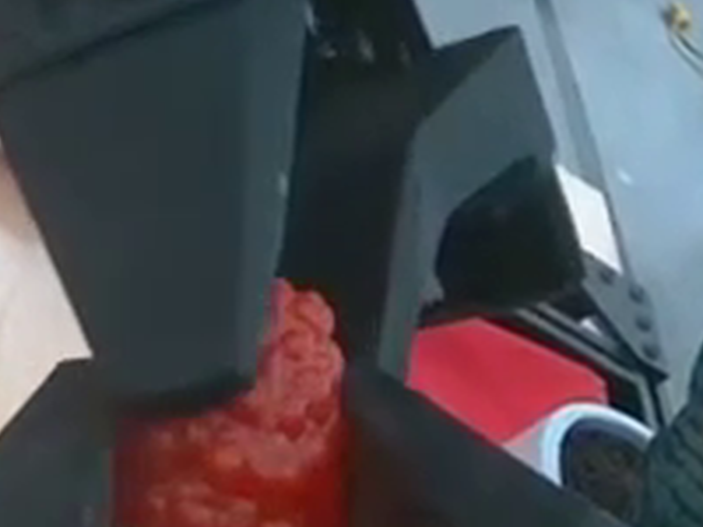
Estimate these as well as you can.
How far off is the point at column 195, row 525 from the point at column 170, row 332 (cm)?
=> 1.7
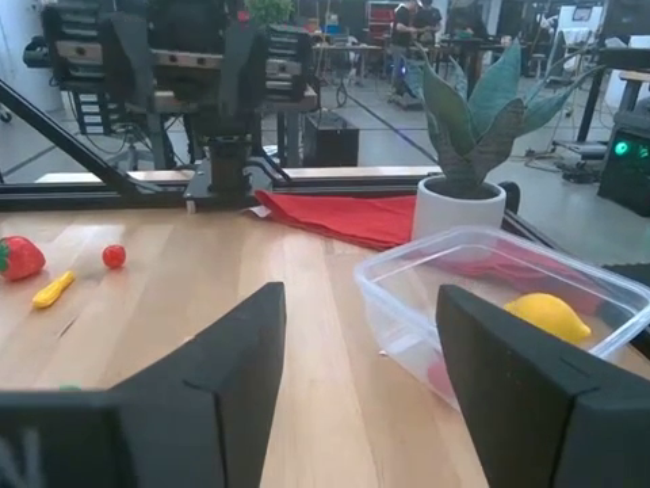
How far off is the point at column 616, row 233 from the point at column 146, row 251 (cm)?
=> 282.9
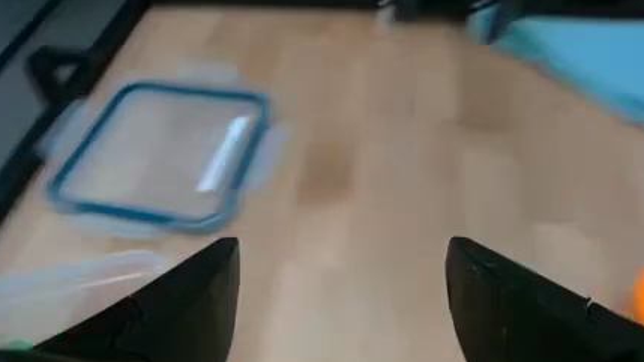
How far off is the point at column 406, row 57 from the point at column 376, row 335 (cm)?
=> 31.9
